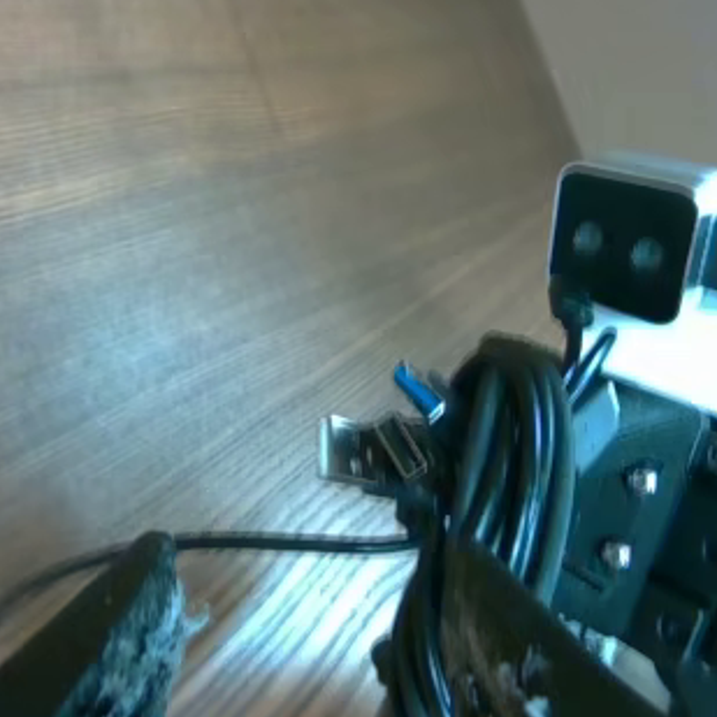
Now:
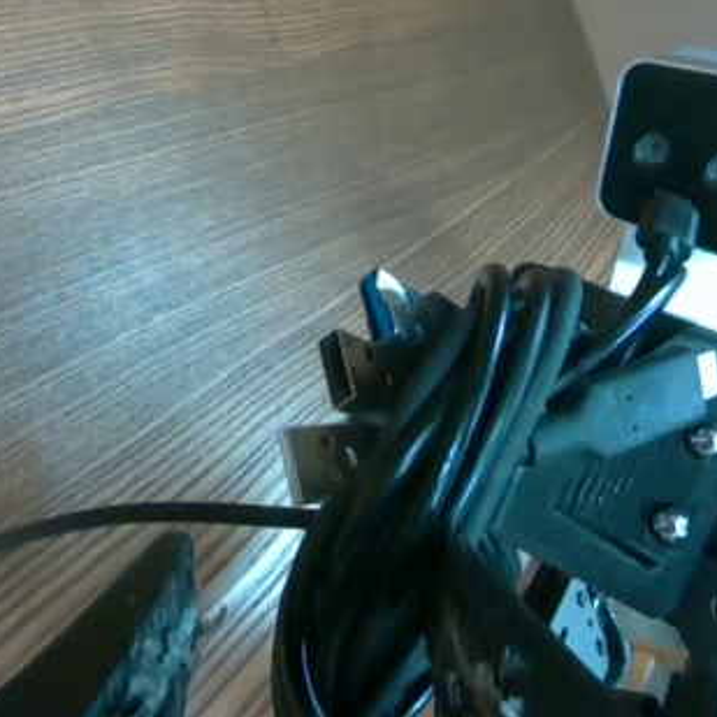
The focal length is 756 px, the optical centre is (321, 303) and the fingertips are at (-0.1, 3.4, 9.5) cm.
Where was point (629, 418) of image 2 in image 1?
[578, 462]
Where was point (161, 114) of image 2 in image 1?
[175, 195]
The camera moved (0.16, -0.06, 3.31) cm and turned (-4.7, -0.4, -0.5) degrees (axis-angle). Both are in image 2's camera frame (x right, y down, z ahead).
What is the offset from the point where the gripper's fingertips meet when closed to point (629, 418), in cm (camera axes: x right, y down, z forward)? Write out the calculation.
Same point in image 1: (578, 462)
Lens distortion: small
Without the rotation = (578, 462) rotated by (4.7, 0.4, 0.5) degrees = (579, 401)
Shift in x = 579 - 629 = -50 px
Pixels from centre = 579 - 321 = 258 px
Depth = (focal length · move right - pixels from centre · move ahead) / shift = (756 · 0.16 - 258 · 3.31) / (-50) = (120.96 - 853.98) / (-50) = -733.02 / (-50) = 14.7 cm
Right of the camera = (x - centre x) · depth / focal length = (629 - 321) · 14.7 / 756 = 6.0 cm
Down from the camera = (y - centre y) · depth / focal length = (418 - 303) · 14.7 / 756 = 2.2 cm
Offset = (right, down, depth) - fingertips = (6.0, 2.2, 14.7) - (-0.1, 3.4, 9.5) = (6.1, -1.2, 5.2) cm
Would closing now pinch that exact spot? no
